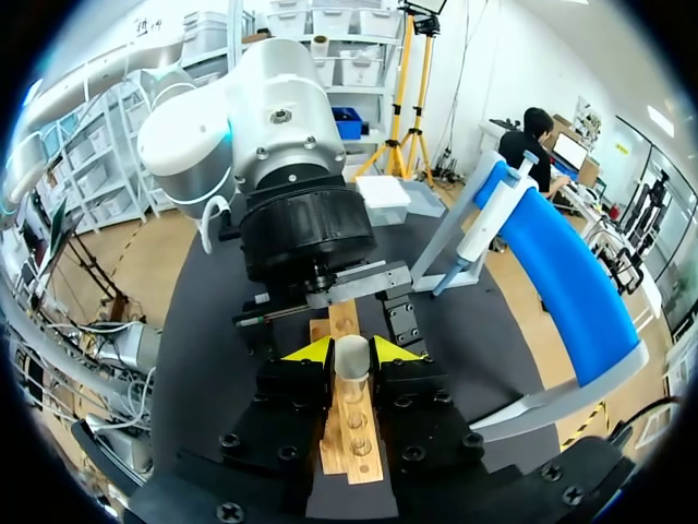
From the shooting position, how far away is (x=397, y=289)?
0.158 metres

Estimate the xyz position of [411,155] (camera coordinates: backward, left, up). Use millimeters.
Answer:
(-1865, -515, 880)

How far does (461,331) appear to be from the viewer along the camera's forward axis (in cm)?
35.6

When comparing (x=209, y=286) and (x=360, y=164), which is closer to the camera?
(x=209, y=286)

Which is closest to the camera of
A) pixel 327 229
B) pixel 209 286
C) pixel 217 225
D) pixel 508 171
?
pixel 327 229

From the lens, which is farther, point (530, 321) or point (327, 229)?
point (530, 321)

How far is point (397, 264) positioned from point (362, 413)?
0.165 metres

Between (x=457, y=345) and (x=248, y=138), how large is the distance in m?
0.400

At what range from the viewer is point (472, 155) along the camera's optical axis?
2367 mm

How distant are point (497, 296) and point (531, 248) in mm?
271

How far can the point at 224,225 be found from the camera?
163mm

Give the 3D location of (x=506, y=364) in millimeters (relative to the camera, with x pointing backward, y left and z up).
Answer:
(-305, -269, -192)

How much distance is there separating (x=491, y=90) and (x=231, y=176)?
2863 millimetres

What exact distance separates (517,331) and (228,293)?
56.6 cm

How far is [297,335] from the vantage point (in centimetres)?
34.6

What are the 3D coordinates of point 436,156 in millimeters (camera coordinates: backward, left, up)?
(-2349, -952, 1124)

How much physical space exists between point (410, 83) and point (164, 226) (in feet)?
8.943

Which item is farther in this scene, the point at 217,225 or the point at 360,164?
the point at 360,164

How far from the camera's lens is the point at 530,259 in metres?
0.182

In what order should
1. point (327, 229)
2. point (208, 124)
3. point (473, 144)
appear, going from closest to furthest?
point (327, 229) < point (208, 124) < point (473, 144)

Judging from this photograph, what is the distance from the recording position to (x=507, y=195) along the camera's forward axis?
7.47 inches

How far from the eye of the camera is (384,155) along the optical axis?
1.953m

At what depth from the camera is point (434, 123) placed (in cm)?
205.1
